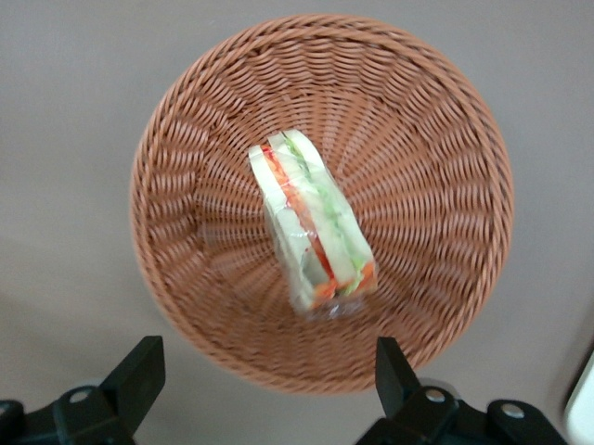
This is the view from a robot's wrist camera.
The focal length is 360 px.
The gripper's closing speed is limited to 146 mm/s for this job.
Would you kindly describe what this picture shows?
A wrapped sandwich lies in a round woven basket on a plain grey surface, with two black gripper fingers at the bottom edge.
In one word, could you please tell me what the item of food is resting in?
Basket
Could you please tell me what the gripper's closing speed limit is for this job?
The gripper's closing speed is limited to 146 mm/s.
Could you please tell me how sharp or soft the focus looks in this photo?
Slightly soft focus
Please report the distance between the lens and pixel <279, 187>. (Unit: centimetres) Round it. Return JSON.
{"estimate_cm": 25}
